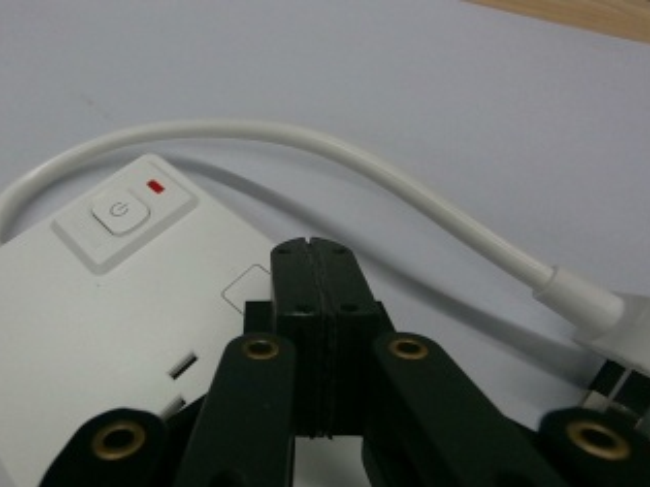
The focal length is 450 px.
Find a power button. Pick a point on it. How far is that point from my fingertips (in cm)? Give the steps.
Where the fingertips would meet: pixel (305, 273), depth: about 11.2 cm
Power button: pixel (120, 211), depth: about 13.6 cm
Ahead = object depth - fingertip depth = 13.6 - 11.2 = 2.4 cm
Right of the fingertips: about -5.4 cm
Down from the fingertips: about -1.7 cm
Straight-line distance = sqrt(ahead^2 + right^2 + down^2) = sqrt(2.4^2 + (-5.4)^2 + (-1.7)^2) = 6.1 cm
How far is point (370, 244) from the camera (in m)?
0.158
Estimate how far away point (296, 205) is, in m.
0.170
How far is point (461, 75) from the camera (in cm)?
21.4
